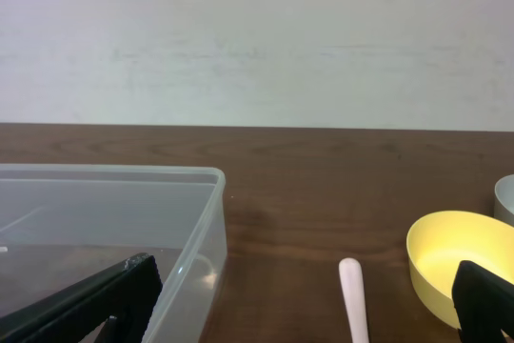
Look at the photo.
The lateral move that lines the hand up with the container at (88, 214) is 24 cm to the left.
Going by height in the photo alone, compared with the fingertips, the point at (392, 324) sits lower.
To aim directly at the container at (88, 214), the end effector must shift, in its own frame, down.
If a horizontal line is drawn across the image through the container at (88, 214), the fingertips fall below it.
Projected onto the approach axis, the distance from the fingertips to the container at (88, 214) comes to 22 cm.
